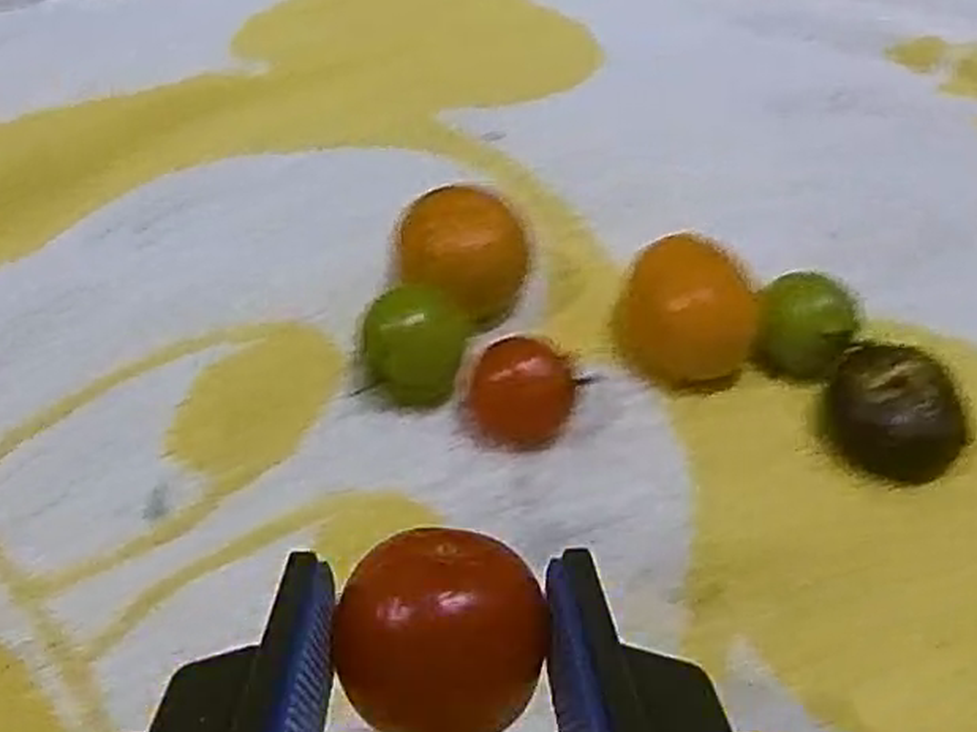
(1) For an arm entering from the left edge of the camera's view, which of the dark brown fruit at <894, 411> or the small red tomato at <522, 391> is first in line?
A: the dark brown fruit
B: the small red tomato
Solution: B: the small red tomato
(2) If the dark brown fruit at <894, 411> is the target, which direction of camera turn would correct the aim, left or right?
A: right
B: left
Solution: A: right
